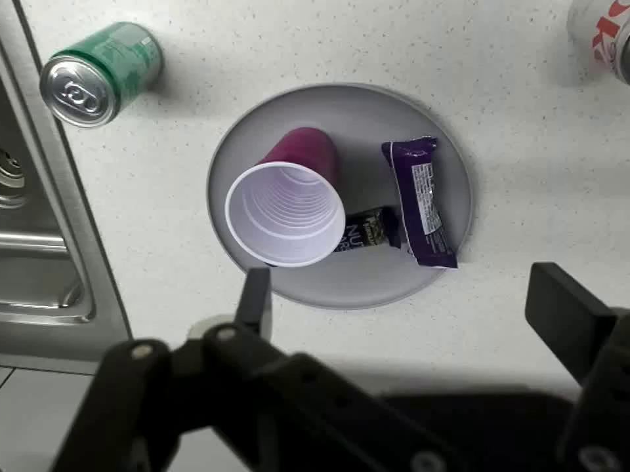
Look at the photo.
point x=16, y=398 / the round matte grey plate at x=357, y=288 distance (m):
0.527
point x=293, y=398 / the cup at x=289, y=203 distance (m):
0.363
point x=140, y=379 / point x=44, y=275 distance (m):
0.692
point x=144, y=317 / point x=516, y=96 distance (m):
0.505
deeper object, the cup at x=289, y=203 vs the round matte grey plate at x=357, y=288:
round matte grey plate
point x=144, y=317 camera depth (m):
0.627
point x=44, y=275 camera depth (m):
0.689
